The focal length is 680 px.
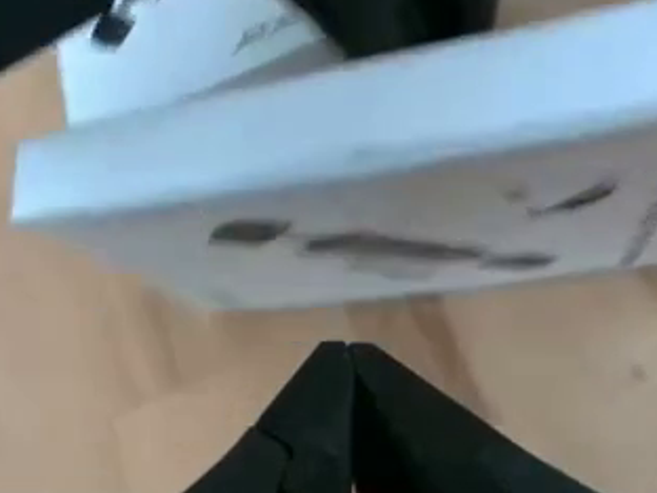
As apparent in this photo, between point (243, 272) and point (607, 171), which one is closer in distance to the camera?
point (607, 171)

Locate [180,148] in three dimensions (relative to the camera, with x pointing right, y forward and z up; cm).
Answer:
(-2.3, 10.3, 1.5)

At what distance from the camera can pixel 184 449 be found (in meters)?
0.174

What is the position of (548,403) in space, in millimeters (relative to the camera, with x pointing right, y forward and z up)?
(49, 158, -35)

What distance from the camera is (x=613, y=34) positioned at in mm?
89

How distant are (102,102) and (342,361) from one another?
0.135 metres

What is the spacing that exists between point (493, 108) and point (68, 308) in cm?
14.7

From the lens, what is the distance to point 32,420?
18.7cm

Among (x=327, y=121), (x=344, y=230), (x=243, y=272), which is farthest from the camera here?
(x=243, y=272)

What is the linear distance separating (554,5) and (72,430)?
0.572ft

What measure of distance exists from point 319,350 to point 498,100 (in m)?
0.043

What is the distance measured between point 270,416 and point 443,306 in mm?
99

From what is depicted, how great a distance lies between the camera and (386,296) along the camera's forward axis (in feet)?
0.565

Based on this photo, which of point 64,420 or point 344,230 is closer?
point 344,230

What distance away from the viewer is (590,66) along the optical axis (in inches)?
3.50

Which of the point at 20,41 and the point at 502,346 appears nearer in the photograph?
the point at 20,41

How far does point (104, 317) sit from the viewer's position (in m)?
0.192

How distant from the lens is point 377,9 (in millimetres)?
148

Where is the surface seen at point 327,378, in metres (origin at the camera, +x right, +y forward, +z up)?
(0.000, 0.089, -0.017)

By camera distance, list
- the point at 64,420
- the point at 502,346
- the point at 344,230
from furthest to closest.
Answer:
the point at 64,420
the point at 502,346
the point at 344,230

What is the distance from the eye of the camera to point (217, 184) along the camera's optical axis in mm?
100

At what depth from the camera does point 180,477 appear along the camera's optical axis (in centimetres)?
17.2

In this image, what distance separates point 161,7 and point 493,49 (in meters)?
0.138
